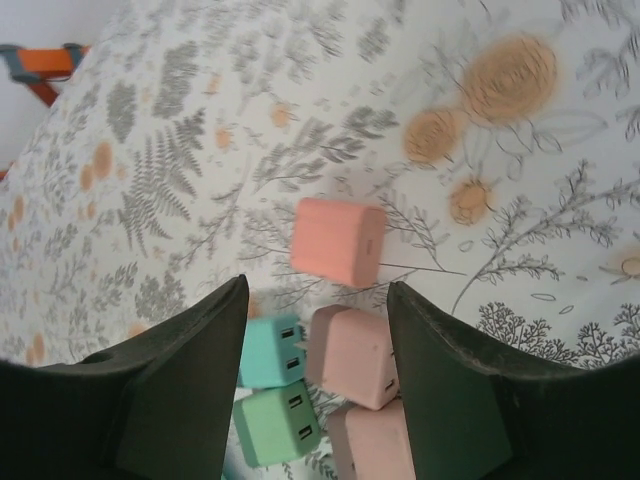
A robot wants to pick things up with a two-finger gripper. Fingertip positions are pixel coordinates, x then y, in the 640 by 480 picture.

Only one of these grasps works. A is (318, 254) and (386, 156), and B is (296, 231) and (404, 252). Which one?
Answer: B

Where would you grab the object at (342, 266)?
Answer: [[334, 311], [336, 164]]

